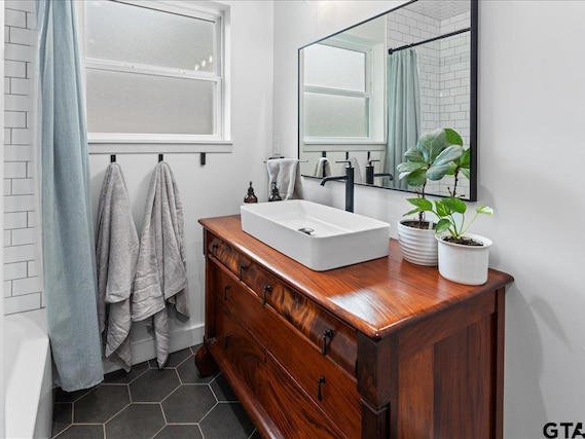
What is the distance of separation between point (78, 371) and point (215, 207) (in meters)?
1.13

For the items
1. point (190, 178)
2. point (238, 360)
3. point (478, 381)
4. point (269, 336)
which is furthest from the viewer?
point (190, 178)

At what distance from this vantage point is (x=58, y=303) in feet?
5.83

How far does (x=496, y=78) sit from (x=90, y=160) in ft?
6.29

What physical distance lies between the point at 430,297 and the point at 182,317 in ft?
5.75

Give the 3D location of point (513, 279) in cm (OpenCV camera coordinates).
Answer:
(72, 19, 121)

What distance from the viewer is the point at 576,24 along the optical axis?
103cm

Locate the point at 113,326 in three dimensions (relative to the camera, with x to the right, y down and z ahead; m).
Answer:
(-0.96, 0.57, 2.05)

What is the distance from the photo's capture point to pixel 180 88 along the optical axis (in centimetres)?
235

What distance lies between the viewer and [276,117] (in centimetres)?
252

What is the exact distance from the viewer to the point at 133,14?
2180 millimetres

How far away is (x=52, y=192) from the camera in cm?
171

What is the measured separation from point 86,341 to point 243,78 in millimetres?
1743

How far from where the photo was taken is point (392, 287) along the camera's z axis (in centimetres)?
110

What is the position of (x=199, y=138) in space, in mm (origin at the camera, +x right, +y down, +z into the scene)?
(-579, -509, 2389)

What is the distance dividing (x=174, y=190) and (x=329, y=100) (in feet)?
3.33

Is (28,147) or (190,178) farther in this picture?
(190,178)

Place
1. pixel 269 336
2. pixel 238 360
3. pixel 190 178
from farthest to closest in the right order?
1. pixel 190 178
2. pixel 238 360
3. pixel 269 336

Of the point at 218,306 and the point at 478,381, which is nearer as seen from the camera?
the point at 478,381

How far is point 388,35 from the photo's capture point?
5.33 ft

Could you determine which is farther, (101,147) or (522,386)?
(101,147)

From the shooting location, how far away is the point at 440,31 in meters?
1.39

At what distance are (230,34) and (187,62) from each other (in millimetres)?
319
